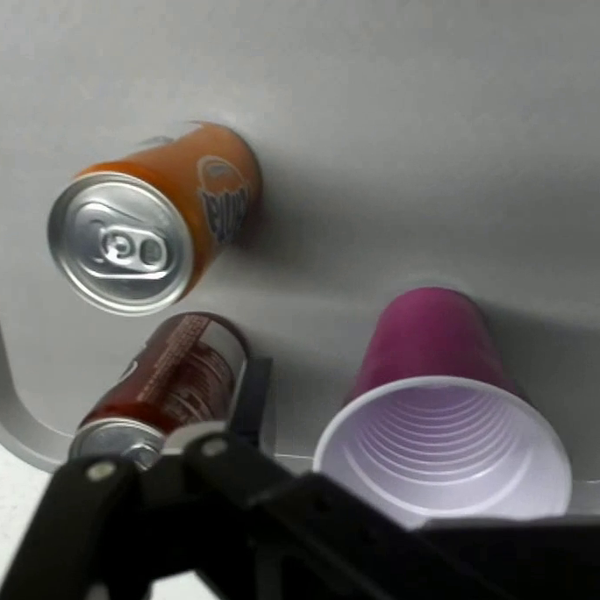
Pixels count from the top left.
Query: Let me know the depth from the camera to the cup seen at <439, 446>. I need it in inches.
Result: roughly 12 inches
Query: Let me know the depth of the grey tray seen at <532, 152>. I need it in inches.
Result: roughly 12 inches
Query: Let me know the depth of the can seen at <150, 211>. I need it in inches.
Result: roughly 9 inches
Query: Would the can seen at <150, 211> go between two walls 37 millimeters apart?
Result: no
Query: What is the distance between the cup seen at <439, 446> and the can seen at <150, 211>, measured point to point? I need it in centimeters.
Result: roughly 17 centimeters
